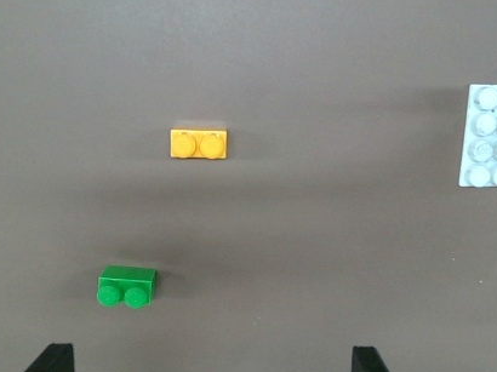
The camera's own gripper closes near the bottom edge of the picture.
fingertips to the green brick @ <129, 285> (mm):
421
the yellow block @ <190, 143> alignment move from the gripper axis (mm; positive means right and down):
(-50, -69)
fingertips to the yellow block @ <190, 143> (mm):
372
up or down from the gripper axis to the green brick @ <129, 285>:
down
